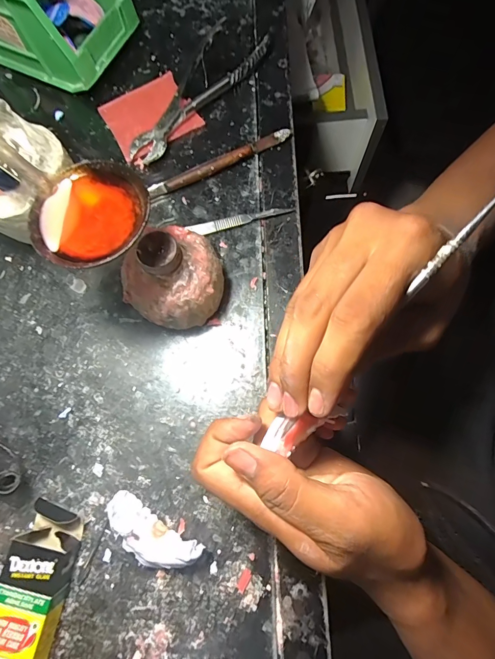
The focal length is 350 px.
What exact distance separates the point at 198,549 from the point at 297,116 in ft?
1.992

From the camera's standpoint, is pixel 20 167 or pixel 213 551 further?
pixel 213 551

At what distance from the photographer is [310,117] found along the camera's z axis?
1.876 ft

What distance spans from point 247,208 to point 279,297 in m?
0.091

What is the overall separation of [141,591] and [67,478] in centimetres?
9.7

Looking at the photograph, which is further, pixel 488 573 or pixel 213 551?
pixel 488 573

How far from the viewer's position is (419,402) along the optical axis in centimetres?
30.3

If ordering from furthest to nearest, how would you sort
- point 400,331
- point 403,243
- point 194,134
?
point 194,134
point 400,331
point 403,243

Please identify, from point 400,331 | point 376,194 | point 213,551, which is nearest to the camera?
point 400,331

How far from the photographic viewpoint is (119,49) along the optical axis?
0.361 meters

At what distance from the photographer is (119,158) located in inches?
13.62

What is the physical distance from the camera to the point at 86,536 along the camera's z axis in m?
0.257

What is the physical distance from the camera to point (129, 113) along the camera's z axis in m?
0.354

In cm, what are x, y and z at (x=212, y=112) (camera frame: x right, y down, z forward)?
(-3.5, -21.9, 35.6)

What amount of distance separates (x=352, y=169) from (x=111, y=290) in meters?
0.574

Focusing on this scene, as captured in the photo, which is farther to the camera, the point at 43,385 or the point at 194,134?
the point at 194,134

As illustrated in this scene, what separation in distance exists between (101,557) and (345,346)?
0.778 feet

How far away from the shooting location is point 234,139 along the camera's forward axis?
0.347m

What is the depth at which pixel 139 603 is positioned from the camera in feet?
0.804

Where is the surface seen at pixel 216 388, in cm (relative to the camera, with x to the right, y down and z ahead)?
(-2.5, 4.8, 28.4)

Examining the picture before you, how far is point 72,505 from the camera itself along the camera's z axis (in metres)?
0.263

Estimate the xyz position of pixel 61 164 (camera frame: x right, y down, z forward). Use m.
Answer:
(-0.143, -0.128, 0.272)

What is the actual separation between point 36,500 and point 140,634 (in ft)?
0.395
